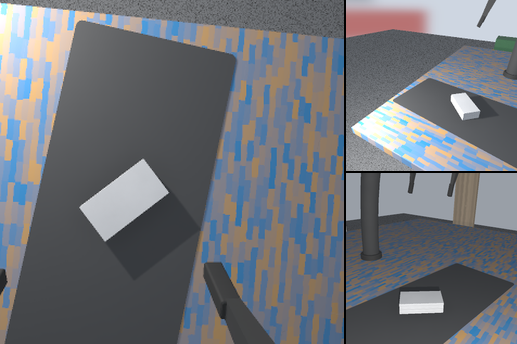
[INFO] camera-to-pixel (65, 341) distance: 0.398 meters
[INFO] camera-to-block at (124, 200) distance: 0.383 meters
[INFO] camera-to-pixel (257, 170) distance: 0.452 meters
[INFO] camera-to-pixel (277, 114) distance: 0.457 meters
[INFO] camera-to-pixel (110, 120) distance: 0.407 meters
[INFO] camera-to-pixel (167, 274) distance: 0.425 meters
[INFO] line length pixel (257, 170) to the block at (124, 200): 0.209 meters
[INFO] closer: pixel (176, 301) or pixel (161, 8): pixel (176, 301)
